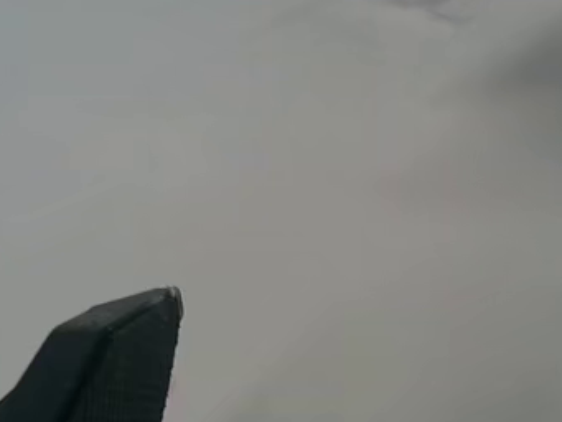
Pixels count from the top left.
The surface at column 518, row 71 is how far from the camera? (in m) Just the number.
0.342
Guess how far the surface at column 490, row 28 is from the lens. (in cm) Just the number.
38.1
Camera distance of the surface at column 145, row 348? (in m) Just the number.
0.087
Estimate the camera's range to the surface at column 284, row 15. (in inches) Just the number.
16.1
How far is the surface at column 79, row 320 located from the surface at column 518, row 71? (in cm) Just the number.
31.4
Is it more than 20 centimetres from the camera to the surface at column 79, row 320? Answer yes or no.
no
